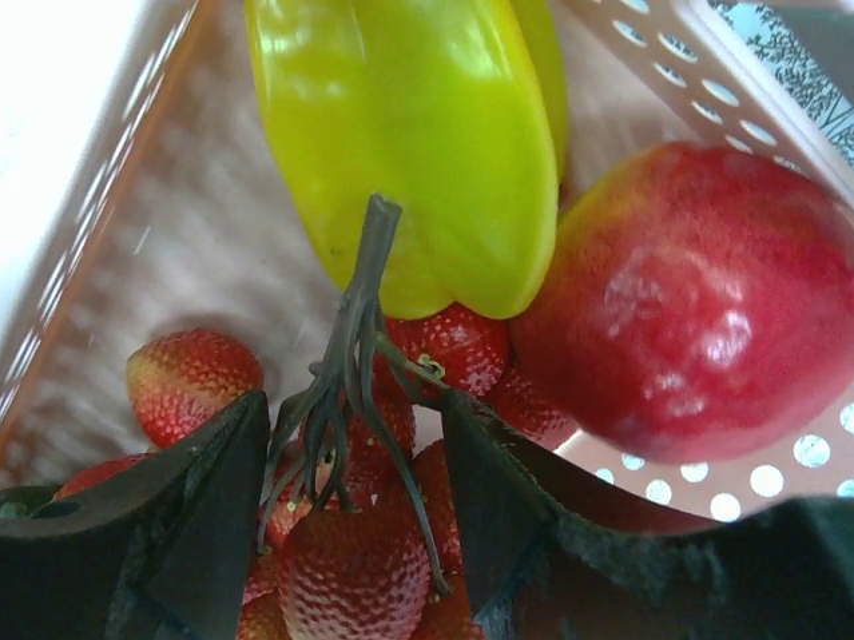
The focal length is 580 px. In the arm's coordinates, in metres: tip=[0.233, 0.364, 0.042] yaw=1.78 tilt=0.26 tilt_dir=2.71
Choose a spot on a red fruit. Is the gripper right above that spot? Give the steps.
Red fruit: pixel (691, 330)
Going straight down, the gripper lands at: (353, 398)
Offset right in the image ≈ 0.065 m
Offset up in the image ≈ 0.035 m
Image right, in the arm's axes = (cos(yaw), sin(yaw)) = (cos(1.78), sin(1.78)) = (-0.208, 0.978)
Image up, in the arm's axes = (-sin(yaw), cos(yaw)) = (-0.978, -0.208)
Move = offset right × image right + offset up × image up = 0.065 × (-0.208, 0.978) + 0.035 × (-0.978, -0.208) = (-0.048, 0.056) m
Target = tip + move = (0.233, 0.364) + (-0.048, 0.056) = (0.185, 0.420) m
Distance to move = √((-0.048)² + 0.056²) = 0.074 m
Lined up (within 0.02 m)? 0.074 ≥ 0.02, so no
